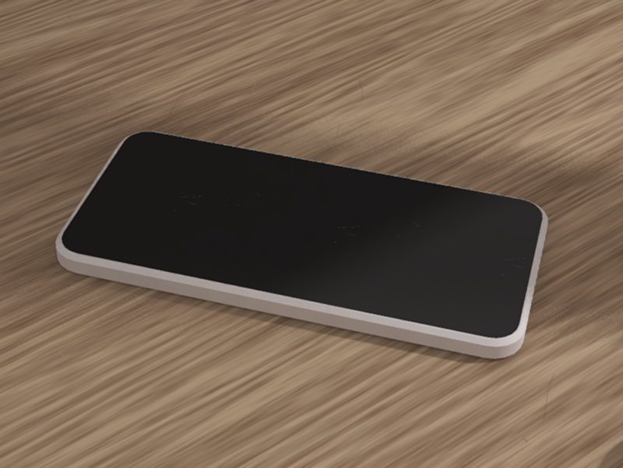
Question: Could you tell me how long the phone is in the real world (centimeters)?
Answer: 15.1

